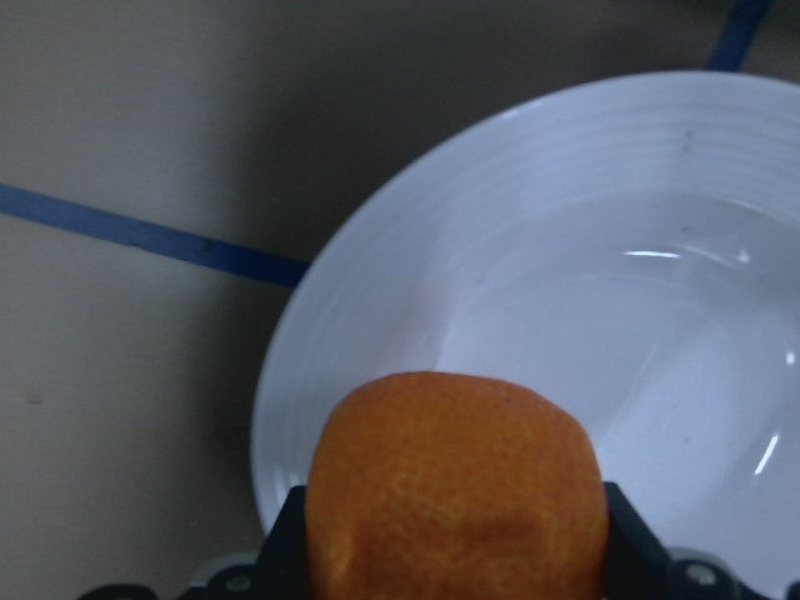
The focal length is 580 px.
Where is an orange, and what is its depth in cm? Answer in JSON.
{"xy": [456, 484], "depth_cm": 12.0}
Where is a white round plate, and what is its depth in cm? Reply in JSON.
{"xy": [593, 249], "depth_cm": 17.3}
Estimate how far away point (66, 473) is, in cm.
21.5
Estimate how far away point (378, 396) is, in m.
0.139
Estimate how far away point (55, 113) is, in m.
0.178
